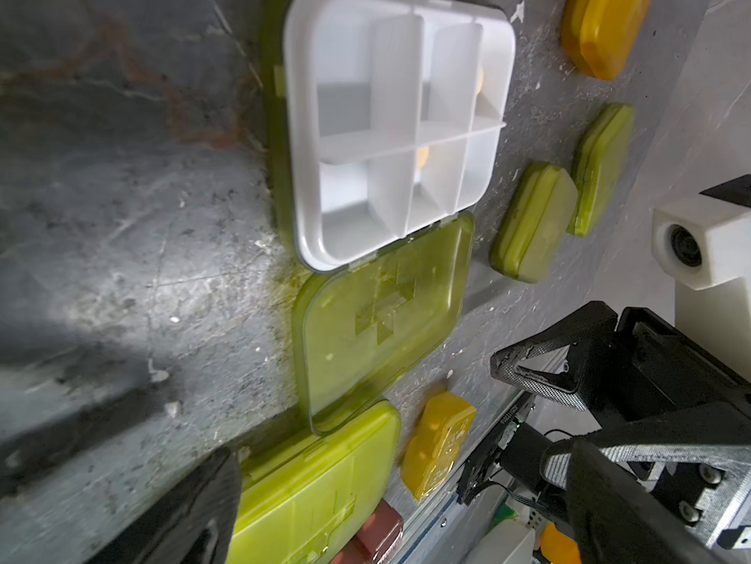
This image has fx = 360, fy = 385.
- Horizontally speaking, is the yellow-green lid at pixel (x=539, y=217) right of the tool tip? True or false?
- true
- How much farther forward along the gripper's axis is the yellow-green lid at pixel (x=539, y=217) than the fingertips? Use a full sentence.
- The approach-axis offset between the TCP and the yellow-green lid at pixel (x=539, y=217) is 142 millimeters.
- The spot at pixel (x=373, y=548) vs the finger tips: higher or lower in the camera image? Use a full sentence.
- In the camera image, the spot at pixel (x=373, y=548) appears lower than the finger tips.
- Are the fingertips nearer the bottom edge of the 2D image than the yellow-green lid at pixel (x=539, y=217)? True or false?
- True.
